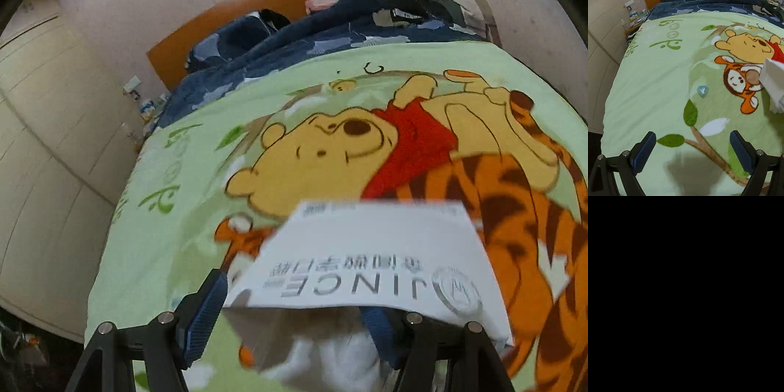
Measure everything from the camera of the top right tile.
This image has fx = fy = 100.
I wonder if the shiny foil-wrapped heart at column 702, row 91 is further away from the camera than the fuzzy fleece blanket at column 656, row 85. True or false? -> False.
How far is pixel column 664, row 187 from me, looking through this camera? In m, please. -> Around 0.236 m.
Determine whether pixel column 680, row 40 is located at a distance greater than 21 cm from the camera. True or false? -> True.
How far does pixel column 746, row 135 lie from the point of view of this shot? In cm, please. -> Around 26.3 cm.
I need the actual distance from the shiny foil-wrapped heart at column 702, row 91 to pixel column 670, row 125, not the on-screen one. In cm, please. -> Around 15.4 cm.
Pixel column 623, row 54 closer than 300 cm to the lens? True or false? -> True.
